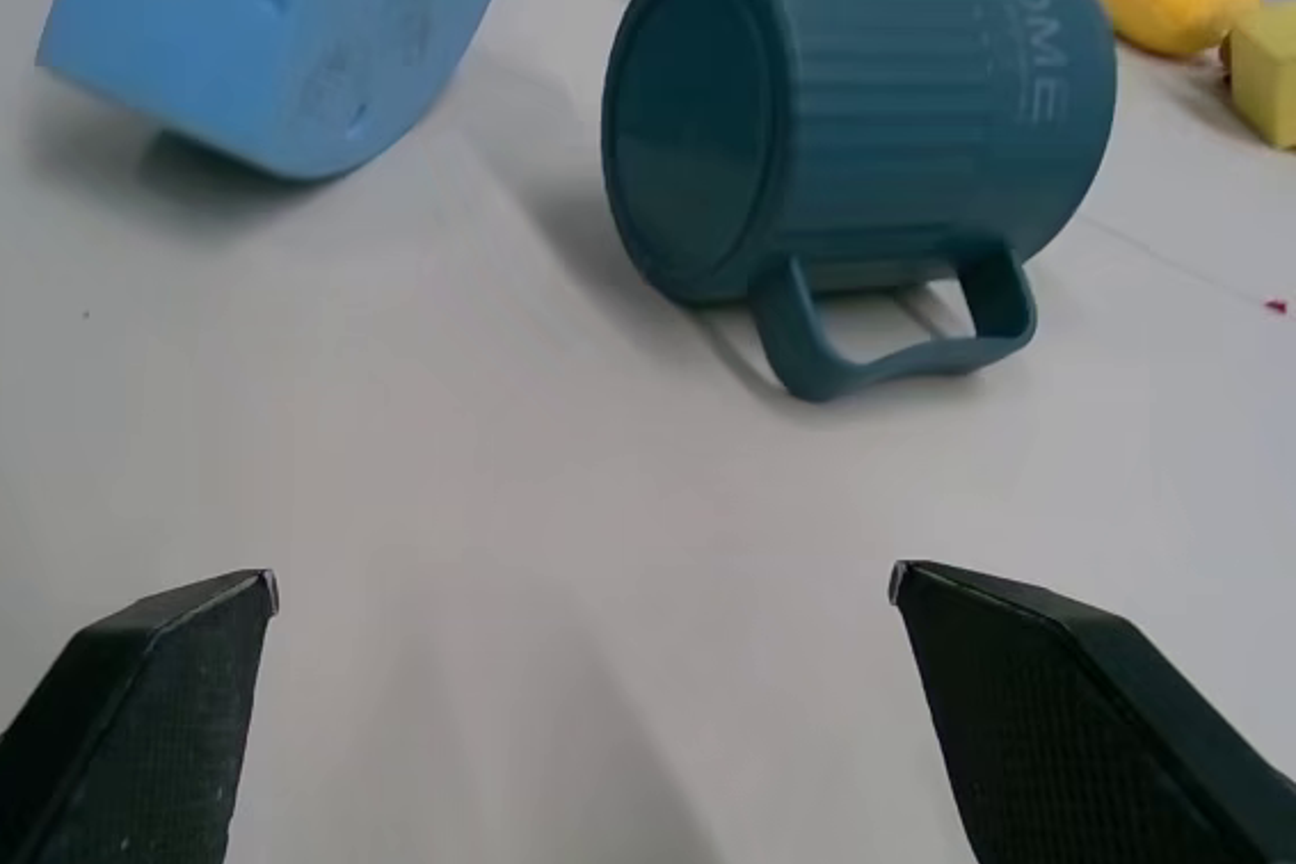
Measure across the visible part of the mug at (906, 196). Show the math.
Real size ≈ 12.0 cm
Edge pixels: (609, 196), (1084, 196)
Size in the image = 1084 − 609 = 475 px
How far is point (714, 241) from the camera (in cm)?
21.1
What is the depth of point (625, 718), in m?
0.151
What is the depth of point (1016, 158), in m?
0.209
